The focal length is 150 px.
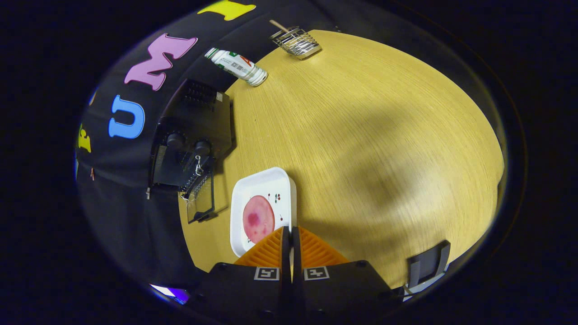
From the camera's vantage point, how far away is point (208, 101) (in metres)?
0.306

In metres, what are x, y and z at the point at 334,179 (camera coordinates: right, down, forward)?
(0.052, 0.016, 0.179)

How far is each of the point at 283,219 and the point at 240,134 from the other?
260mm

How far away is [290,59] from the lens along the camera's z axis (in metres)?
0.300

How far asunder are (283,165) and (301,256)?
0.165 metres

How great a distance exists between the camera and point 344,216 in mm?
161

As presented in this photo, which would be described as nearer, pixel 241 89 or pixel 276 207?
pixel 276 207

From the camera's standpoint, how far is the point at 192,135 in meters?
0.236

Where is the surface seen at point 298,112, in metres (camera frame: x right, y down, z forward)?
(0.009, -0.112, 0.239)

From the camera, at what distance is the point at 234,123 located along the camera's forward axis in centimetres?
37.5

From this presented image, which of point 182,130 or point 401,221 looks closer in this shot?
point 401,221

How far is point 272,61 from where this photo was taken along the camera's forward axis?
358 mm

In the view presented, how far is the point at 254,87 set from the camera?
0.362 meters

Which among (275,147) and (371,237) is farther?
(275,147)

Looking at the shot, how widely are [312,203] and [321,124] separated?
13.0cm

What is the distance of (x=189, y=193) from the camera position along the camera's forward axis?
16.51 inches

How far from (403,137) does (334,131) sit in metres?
0.093

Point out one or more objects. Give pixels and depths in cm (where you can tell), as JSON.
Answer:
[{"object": "thin wooden stick", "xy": [280, 26]}, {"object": "wire basket", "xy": [296, 42]}, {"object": "white bottle", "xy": [236, 66], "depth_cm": 26.2}]
